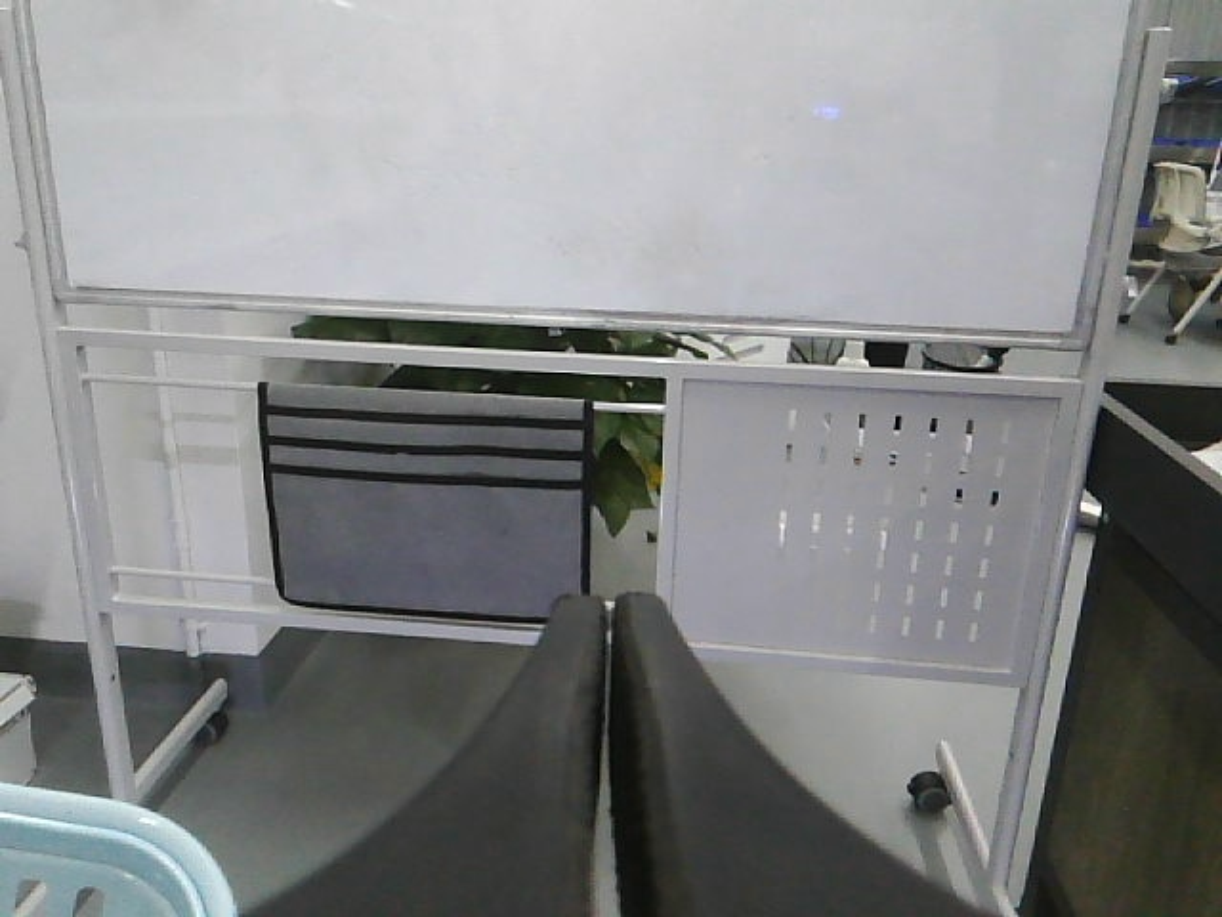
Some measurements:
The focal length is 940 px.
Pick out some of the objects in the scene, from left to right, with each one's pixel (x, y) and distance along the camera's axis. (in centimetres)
light blue plastic basket: [62, 854], 27.8 cm
dark gray towel: [401, 501], 113.3 cm
white rolling whiteboard: [778, 163], 98.3 cm

